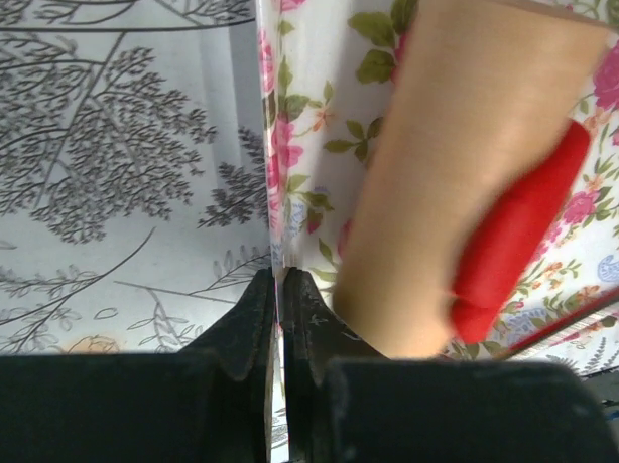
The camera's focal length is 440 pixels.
**Question:** how long the roller handle located at (505, 241) in real life
[A] 3 cm
[B] 4 cm
[C] 6 cm
[D] 9 cm
**Answer:** C

**Question:** Could you estimate how far the wooden roller located at (505, 52) is from the camera?
[A] 8 cm
[B] 16 cm
**Answer:** A

